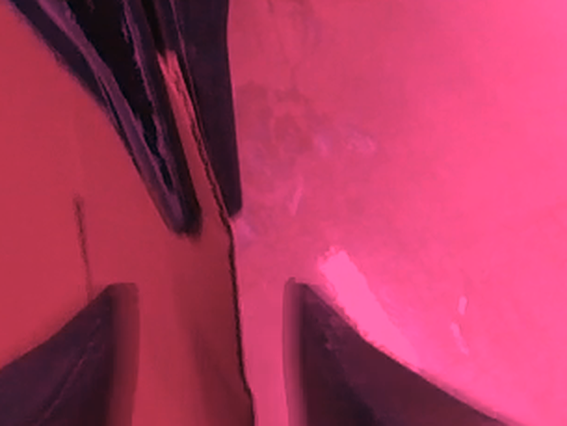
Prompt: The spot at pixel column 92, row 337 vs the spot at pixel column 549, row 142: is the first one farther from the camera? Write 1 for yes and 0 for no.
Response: 0

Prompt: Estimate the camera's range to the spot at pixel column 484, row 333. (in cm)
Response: 43.2cm

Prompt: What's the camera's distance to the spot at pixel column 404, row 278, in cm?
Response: 43.9cm

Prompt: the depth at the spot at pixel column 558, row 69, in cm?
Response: 46.0cm

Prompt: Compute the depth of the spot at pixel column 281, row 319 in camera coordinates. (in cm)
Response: 43.5cm

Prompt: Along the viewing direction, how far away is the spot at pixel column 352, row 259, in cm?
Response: 44.1cm

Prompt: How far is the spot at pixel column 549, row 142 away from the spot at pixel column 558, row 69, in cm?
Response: 4.6cm

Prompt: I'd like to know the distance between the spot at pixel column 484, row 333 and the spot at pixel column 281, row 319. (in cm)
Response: 11.6cm

